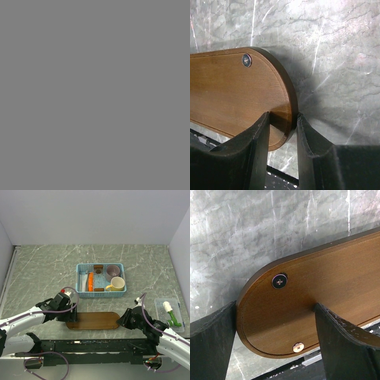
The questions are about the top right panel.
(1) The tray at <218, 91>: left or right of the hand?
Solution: Left.
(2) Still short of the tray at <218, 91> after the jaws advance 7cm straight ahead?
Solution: No.
